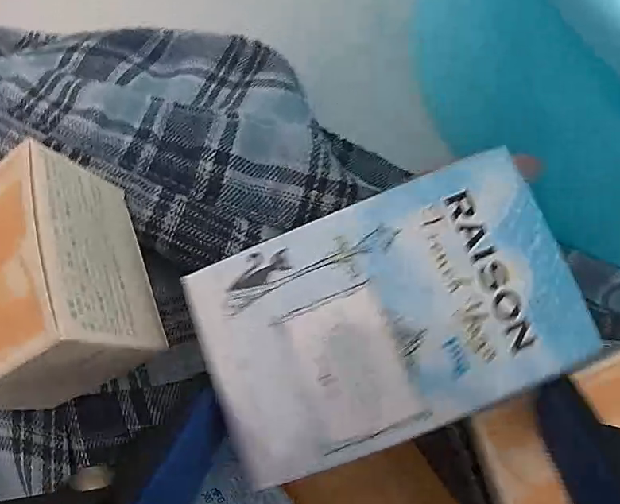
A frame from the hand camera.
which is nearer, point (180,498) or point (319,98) point (180,498)
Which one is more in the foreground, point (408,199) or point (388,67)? point (408,199)
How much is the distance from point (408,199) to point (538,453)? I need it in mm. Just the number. 72
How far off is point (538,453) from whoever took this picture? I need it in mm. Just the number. 106
